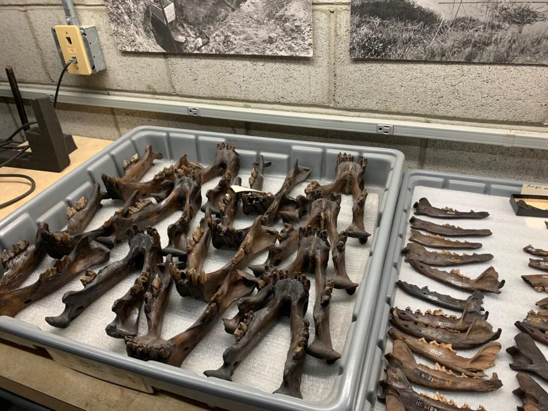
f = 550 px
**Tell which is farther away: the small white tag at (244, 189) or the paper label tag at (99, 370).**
The small white tag

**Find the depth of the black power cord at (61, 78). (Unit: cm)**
121.6 cm

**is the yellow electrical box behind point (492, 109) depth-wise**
Yes

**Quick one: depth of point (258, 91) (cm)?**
110.7 cm

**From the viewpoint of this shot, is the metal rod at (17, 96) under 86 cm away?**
No

